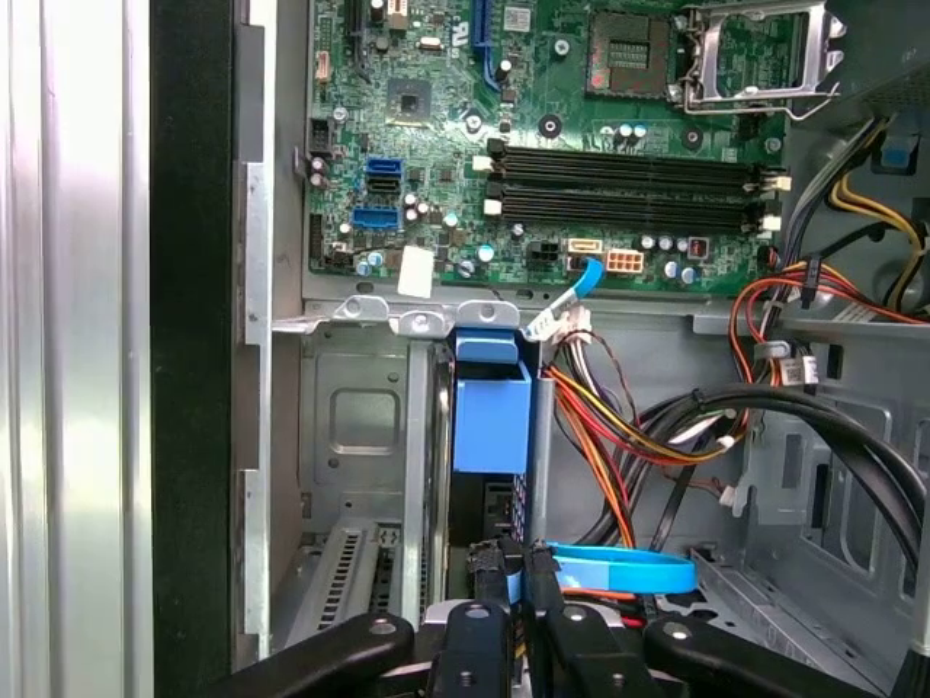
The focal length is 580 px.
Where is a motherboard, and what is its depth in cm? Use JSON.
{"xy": [515, 138], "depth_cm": 29.3}
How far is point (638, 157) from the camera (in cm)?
29.3
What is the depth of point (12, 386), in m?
0.303
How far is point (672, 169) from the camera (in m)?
0.295
